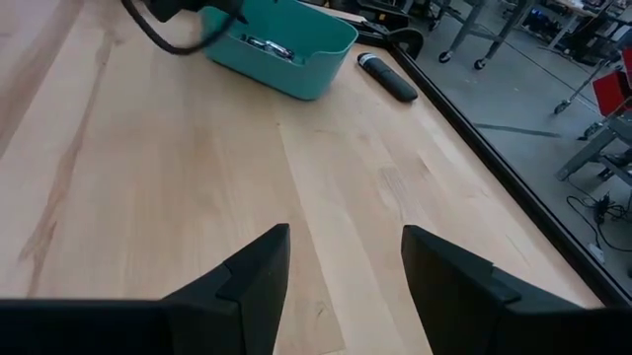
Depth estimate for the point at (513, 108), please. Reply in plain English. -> The camera is 308 centimeters from the point at (513, 108).
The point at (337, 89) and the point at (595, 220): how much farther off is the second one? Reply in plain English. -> 160 centimeters, approximately.
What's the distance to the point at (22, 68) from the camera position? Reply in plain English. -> I'd say 32 centimeters.
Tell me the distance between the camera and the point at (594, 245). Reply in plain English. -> Maybe 189 centimeters.
